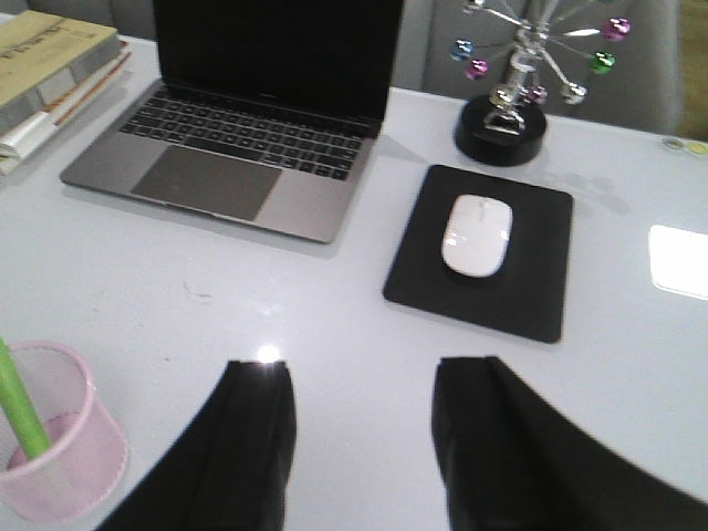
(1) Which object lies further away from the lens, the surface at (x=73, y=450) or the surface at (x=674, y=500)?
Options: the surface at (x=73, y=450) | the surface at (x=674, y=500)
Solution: the surface at (x=73, y=450)
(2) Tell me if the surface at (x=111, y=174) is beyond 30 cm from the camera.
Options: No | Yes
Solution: Yes
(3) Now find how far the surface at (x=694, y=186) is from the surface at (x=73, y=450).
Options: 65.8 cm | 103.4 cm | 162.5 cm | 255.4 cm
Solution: 65.8 cm
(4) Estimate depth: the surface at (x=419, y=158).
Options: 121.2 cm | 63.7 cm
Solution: 63.7 cm
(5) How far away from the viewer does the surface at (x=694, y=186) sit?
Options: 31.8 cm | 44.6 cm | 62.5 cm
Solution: 62.5 cm
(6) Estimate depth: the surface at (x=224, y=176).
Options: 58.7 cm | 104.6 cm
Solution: 58.7 cm
